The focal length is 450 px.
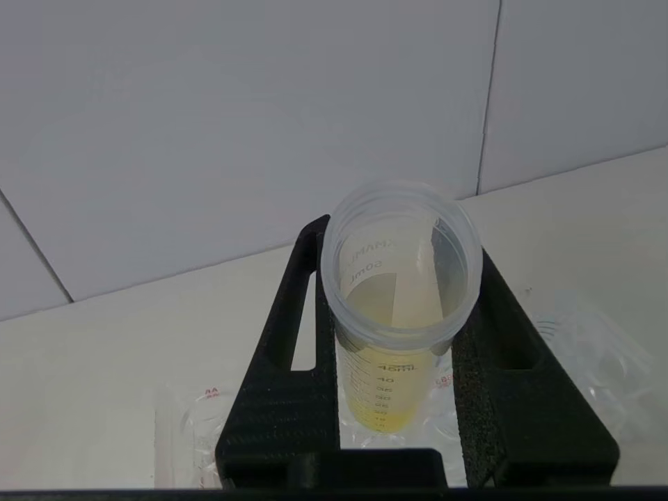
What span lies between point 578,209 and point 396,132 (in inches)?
7.96

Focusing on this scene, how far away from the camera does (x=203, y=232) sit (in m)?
0.396

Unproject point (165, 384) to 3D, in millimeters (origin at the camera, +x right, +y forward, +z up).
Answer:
(-121, 327, -96)

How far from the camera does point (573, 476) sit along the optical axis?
6.2 centimetres

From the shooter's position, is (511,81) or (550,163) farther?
(550,163)

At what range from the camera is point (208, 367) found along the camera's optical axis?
1.098ft

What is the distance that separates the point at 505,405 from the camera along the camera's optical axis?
2.72 inches

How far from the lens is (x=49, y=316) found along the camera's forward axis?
38.9 centimetres

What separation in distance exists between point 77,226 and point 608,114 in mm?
508

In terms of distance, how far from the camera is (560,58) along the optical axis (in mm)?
393

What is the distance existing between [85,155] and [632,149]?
54.1 cm

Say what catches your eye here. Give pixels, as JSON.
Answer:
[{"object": "clear rack", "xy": [186, 431]}]

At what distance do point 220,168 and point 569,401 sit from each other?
336 mm

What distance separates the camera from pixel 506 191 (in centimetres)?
46.6

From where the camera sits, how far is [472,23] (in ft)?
1.152

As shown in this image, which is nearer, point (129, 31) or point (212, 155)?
point (129, 31)

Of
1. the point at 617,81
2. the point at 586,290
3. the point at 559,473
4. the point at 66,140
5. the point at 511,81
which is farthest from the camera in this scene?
the point at 617,81

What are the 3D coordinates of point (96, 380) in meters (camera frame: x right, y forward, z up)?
(-0.175, 0.336, -0.096)
